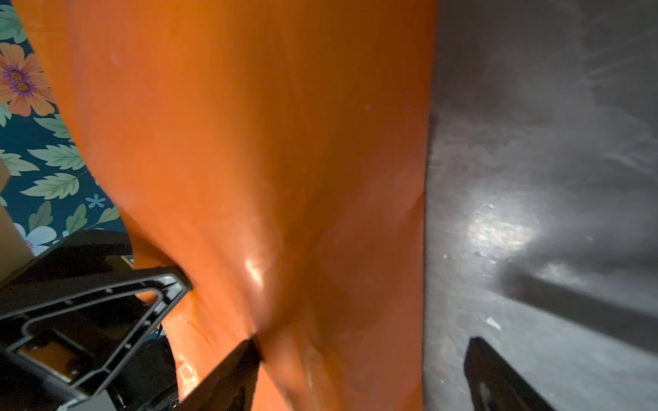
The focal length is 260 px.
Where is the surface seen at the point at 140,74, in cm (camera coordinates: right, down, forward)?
(-4.7, -3.2, 7.3)

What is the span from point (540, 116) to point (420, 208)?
0.050m

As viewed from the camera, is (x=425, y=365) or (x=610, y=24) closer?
(x=610, y=24)

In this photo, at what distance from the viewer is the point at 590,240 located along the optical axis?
0.229 feet

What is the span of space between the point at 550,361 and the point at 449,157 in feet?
0.284

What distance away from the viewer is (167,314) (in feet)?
0.516

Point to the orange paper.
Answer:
[295, 180]

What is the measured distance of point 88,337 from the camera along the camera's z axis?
6.32 inches

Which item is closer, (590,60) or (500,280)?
(590,60)

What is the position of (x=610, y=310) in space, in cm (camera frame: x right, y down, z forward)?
(9.1, 3.2, 7.2)

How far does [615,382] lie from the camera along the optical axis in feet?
0.258

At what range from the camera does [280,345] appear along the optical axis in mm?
89

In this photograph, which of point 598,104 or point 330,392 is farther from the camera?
point 330,392

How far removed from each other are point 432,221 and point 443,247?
12 mm

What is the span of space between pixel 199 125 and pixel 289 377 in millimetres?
81

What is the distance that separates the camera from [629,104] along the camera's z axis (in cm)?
5.5

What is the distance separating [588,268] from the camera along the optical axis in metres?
0.073

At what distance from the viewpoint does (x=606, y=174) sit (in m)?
0.062
